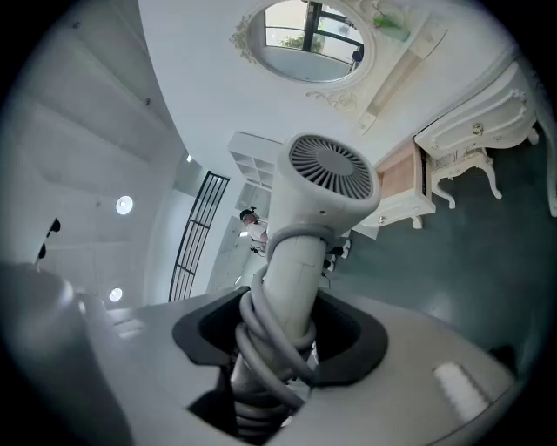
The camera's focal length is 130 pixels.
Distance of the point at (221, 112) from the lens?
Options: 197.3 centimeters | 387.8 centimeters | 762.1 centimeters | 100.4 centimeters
100.4 centimeters
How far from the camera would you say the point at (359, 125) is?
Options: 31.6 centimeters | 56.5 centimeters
56.5 centimeters
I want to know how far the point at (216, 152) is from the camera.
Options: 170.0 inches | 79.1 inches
79.1 inches
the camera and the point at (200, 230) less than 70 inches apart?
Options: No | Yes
No
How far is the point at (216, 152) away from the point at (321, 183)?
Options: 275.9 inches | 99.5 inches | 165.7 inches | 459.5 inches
99.5 inches
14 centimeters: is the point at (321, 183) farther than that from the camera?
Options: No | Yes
No
